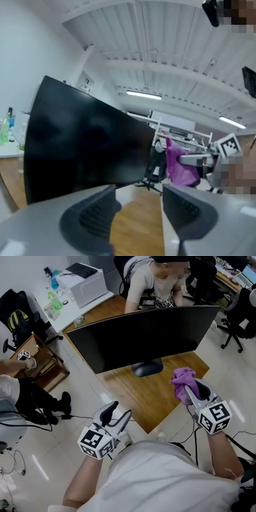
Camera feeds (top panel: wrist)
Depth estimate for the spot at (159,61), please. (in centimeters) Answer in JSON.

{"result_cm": 185.1}

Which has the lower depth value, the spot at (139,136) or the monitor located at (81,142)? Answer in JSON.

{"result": "monitor located at (81,142)"}

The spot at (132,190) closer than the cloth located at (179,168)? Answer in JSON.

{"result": false}

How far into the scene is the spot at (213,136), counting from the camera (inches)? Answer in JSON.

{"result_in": 136.8}

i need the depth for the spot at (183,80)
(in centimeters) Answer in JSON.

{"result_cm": 215.1}

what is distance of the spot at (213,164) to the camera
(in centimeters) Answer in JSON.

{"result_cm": 19.6}

